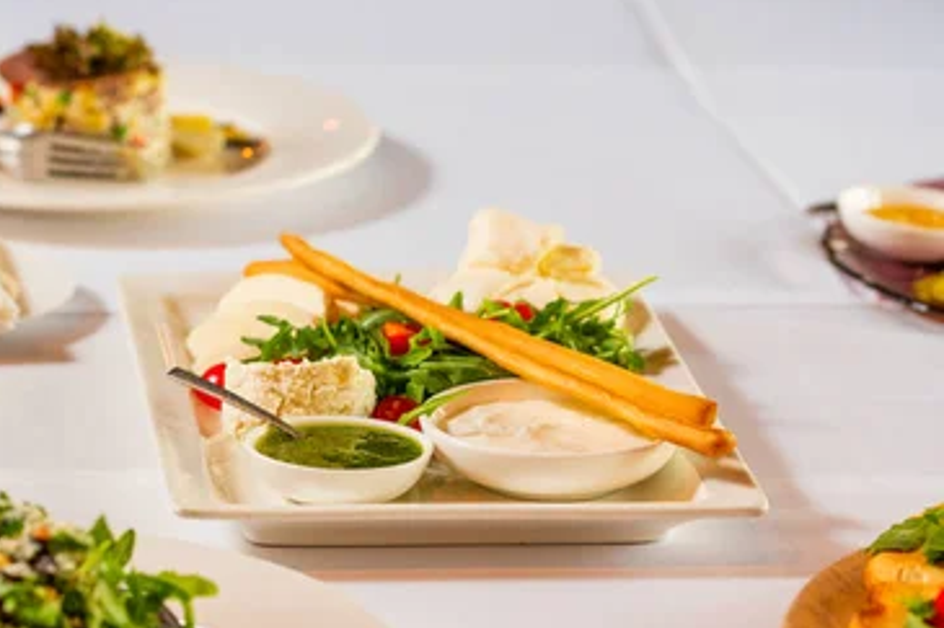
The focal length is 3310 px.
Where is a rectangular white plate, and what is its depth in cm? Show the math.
Pixel: (440, 489)
Edge pixels: (151, 412), (756, 515)
Size in pixels = sqrt((756 - 151)**2 + (515 - 412)**2) = 614 px
Physical size ~ 23.5 cm
Distance from the camera = focal length * physical size / size in pixels = 3310 * 23.5 / 614 = 126.7 cm
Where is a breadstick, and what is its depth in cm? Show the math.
Pixel: (526, 365)
Edge pixels: (283, 241), (728, 453)
Size in pixels = sqrt((728 - 283)**2 + (453 - 241)**2) = 493 px
Physical size ~ 19.4 cm
Distance from the camera = focal length * physical size / size in pixels = 3310 * 19.4 / 493 = 130.3 cm
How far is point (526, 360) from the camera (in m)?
1.352
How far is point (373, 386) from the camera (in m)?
1.341
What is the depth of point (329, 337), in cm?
139.9
